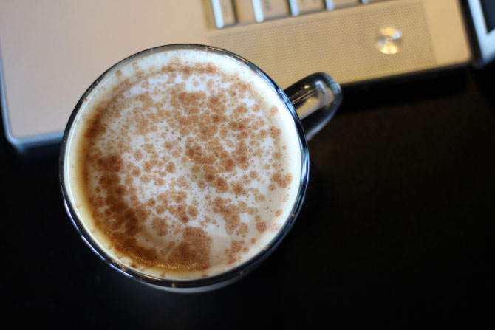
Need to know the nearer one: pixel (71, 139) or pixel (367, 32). pixel (71, 139)
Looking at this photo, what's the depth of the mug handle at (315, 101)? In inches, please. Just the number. 8.4
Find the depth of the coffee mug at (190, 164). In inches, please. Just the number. 7.9
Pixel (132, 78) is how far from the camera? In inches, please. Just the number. 8.1
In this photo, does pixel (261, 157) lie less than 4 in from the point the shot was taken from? No
